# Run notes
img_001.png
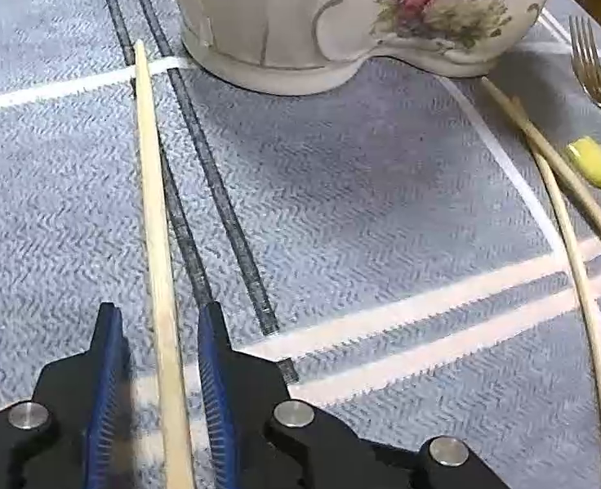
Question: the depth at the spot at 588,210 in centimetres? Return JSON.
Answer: {"answer_cm": 18.2}

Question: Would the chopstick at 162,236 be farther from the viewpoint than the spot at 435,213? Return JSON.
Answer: {"answer": false}

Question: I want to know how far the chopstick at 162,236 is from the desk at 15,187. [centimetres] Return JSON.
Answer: {"answer_cm": 5.1}

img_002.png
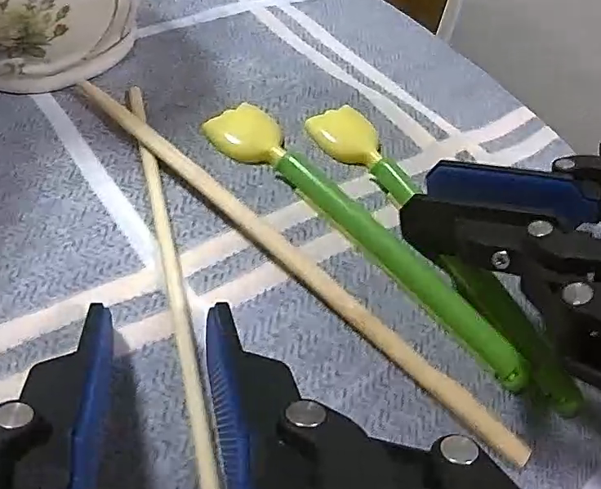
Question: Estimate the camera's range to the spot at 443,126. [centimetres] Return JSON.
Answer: {"answer_cm": 19.9}

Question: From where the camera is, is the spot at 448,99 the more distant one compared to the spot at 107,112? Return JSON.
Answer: {"answer": true}

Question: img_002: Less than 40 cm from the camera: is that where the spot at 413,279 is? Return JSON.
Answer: {"answer": true}

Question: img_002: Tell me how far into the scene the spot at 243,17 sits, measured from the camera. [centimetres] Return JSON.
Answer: {"answer_cm": 21.8}

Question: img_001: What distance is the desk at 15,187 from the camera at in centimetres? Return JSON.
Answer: {"answer_cm": 13.8}

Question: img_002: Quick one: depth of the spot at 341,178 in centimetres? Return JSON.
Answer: {"answer_cm": 17.1}

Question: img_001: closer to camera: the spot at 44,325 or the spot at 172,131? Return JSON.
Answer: {"answer": "spot at 44,325"}

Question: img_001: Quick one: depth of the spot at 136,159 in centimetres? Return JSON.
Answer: {"answer_cm": 15.2}

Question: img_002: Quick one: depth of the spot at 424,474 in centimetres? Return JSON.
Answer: {"answer_cm": 7.5}

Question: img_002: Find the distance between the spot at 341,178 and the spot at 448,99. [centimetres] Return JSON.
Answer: {"answer_cm": 7.8}

